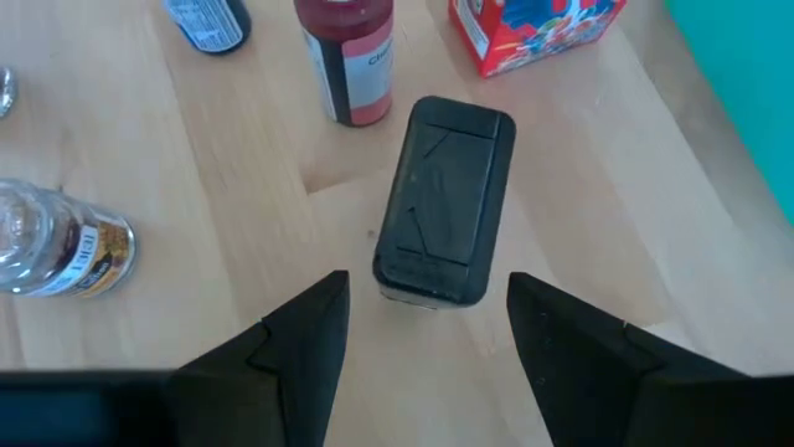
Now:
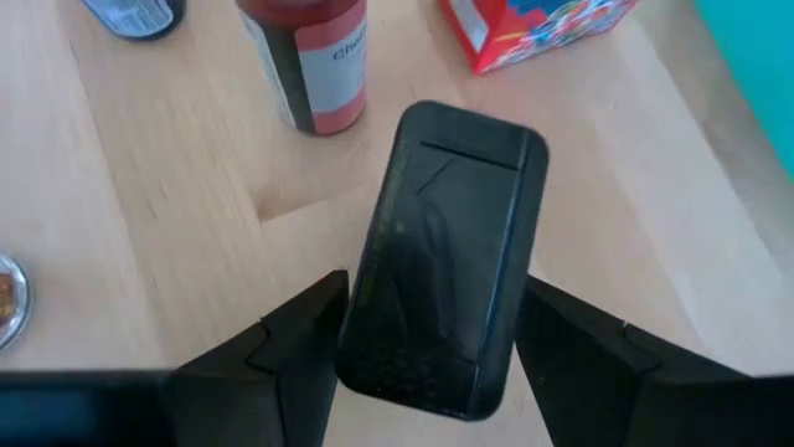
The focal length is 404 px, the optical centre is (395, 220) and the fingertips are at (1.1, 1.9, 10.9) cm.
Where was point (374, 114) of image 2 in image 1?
[397, 112]
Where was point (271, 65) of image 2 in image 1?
[321, 68]
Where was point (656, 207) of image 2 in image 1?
[636, 188]
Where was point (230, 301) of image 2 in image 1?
[284, 256]
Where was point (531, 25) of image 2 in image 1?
[524, 37]
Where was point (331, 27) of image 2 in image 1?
[369, 40]
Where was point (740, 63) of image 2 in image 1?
[710, 65]
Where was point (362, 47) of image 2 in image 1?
[389, 56]
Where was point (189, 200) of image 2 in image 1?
[253, 177]
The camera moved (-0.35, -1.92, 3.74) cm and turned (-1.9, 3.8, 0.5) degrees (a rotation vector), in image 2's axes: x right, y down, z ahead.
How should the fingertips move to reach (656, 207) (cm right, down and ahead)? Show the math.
In image 1: (636, 188)
Lens distortion: small
With the camera's turn undone = (636, 188) rotated by (1.9, -3.8, -0.5) degrees = (601, 174)
Parallax in x = 601 - 656 = -55 px
Pixels from centre = 601 - 395 = 206 px
Depth = (focal length * move right - pixels from centre * move ahead) / parallax = (404 * (-0.35) - 206 * 3.74) / (-55) = (-141.4 - 770.44) / (-55) = -911.84 / (-55) = 16.6 cm
Right of the camera ≈ 10.9 cm
Down from the camera ≈ -0.5 cm
Offset = (right, down, depth) - fingertips = (10.9, -0.5, 16.6) - (1.1, 1.9, 10.9) = (9.8, -2.4, 5.7) cm
Between the fingers? no
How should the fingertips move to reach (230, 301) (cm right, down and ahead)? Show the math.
In image 1: (284, 256)
Lens distortion: small
With the camera's turn undone = (284, 256) rotated by (1.9, -3.8, -0.5) degrees = (255, 244)
Parallax in y = 244 - 301 = -57 px
Pixels from centre = 244 - 220 = 24 px
Depth = (focal length * move down - pixels from centre * move ahead) / parallax = (404 * (-1.92) - 24 * 3.74) / (-57) = (-775.68 - 89.76) / (-57) = -865.44 / (-57) = 15.2 cm
Right of the camera = (x - centre x) * depth / focal length = (230 - 395) * 15.2 / 404 = -6.2 cm
Down from the camera = (y - centre y) * depth / focal length = (301 - 220) * 15.2 / 404 = 3.0 cm
Offset = (right, down, depth) - fingertips = (-6.2, 3.0, 15.2) - (1.1, 1.9, 10.9) = (-7.3, 1.1, 4.3) cm
Between the fingers? no
